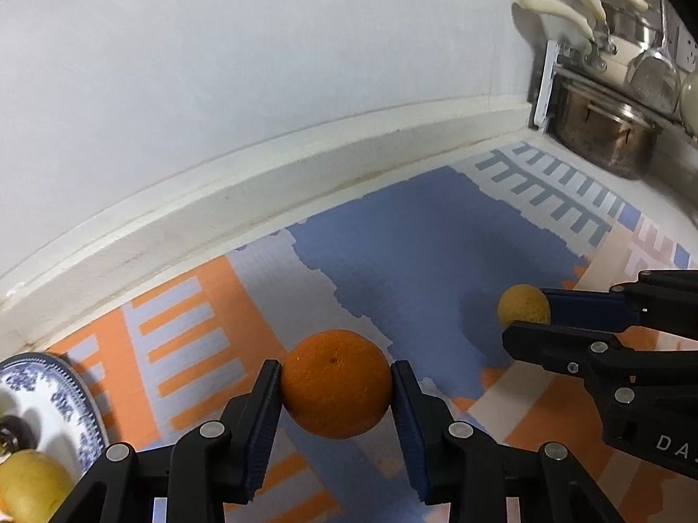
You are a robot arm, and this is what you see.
### Quick one: in the image, is the steel pot near [586, 112] down or up from the orange near [334, 376]?
up

### Compared with the orange near [334, 376], which side is the steel pot near [586, 112] on in the image, left or right?
right

### Quick check: is the orange near [334, 376] less than 3 inches wide?
yes

### From the camera's point of view, does the orange near [334, 376] need to move closer or farther to get to the steel pot near [586, 112]?
farther

